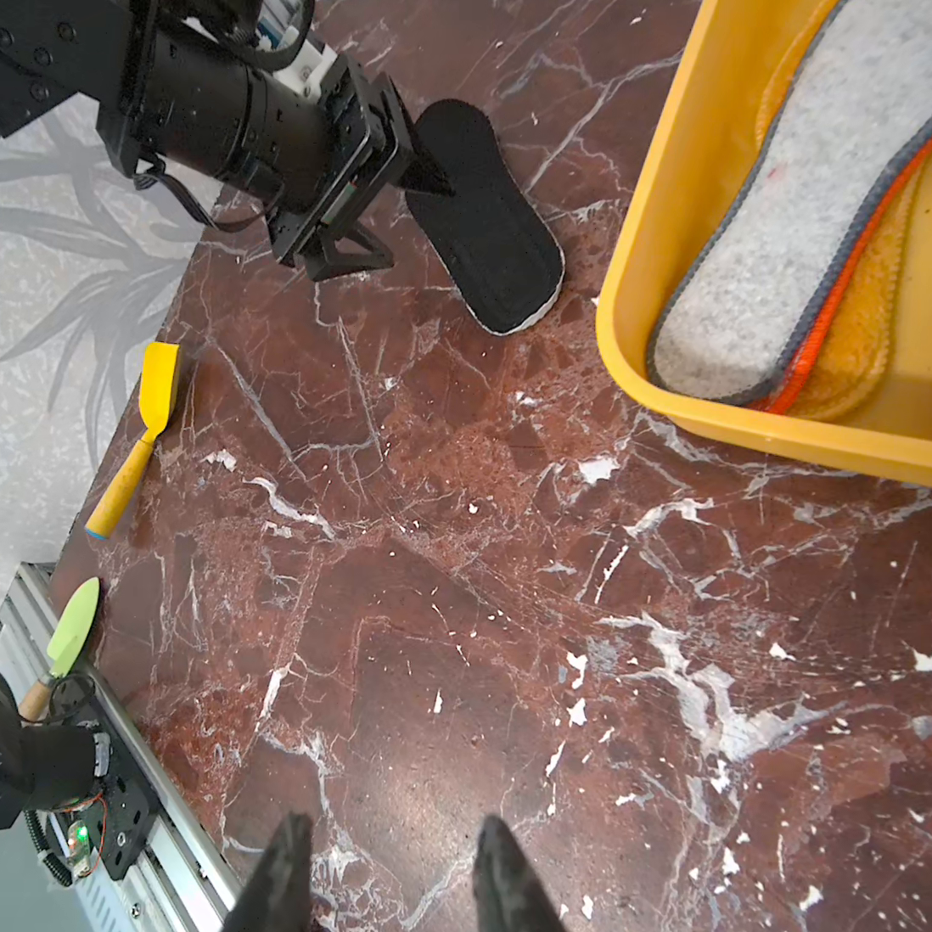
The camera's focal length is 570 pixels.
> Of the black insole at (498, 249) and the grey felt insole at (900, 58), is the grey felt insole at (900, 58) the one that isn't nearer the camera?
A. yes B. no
B.
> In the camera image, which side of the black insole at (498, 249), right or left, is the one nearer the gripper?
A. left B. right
A.
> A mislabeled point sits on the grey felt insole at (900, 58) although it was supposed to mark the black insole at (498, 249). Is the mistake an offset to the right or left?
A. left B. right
B.
